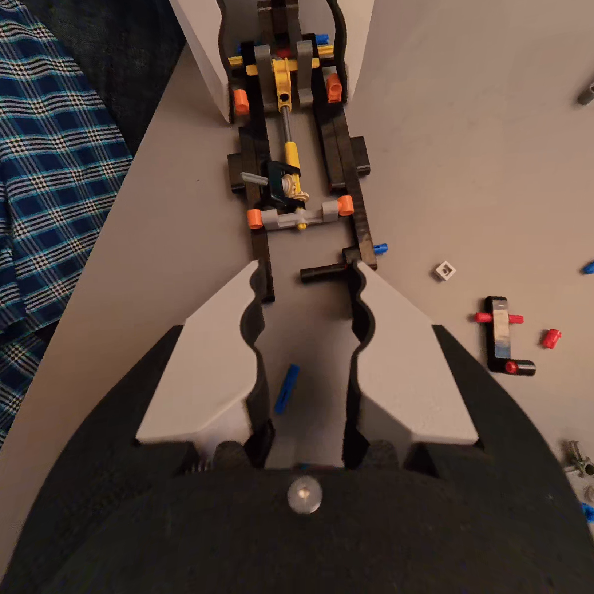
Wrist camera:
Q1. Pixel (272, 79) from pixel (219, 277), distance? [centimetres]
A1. The distance is about 11.4 cm.

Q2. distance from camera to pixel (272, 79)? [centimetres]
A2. Roughly 16.1 cm.

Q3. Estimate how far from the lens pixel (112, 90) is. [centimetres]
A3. About 19.5 cm from the camera.

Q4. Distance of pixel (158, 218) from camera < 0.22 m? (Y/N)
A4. Y

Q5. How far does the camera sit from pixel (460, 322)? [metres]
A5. 0.156 m from the camera.

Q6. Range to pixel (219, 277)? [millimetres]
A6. 165 mm, roughly.

